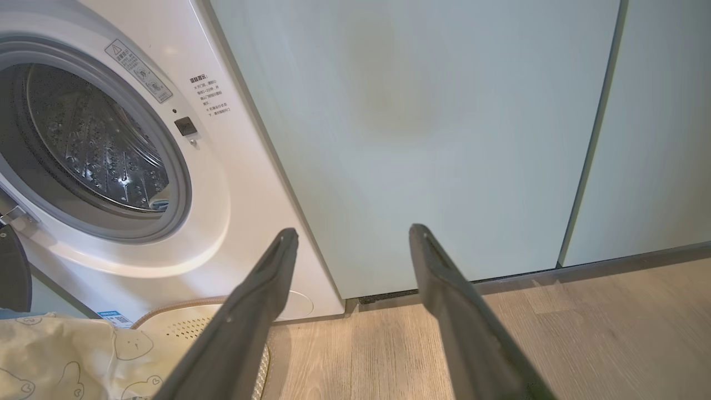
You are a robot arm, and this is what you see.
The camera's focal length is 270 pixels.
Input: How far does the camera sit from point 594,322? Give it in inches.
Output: Maybe 19.3 inches.
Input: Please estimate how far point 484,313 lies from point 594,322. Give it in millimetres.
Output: I'd say 628 millimetres.
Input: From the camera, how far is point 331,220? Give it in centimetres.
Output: Somewhere near 43.5 centimetres.
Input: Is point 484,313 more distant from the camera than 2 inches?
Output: yes
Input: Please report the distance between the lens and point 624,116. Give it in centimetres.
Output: The camera is 33.6 centimetres from point 624,116.
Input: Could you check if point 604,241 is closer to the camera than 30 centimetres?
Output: no
